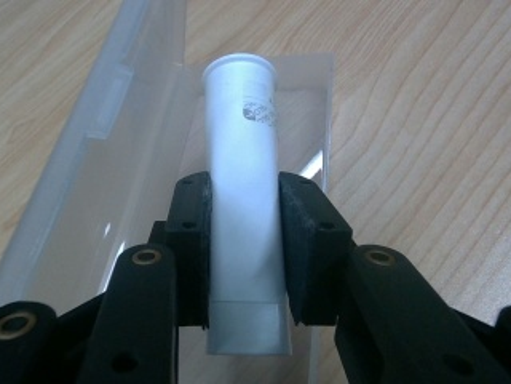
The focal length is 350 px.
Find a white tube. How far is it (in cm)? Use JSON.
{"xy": [240, 184], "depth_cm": 9.7}
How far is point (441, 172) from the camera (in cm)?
13.3
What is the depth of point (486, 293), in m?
0.11
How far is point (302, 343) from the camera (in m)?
0.12
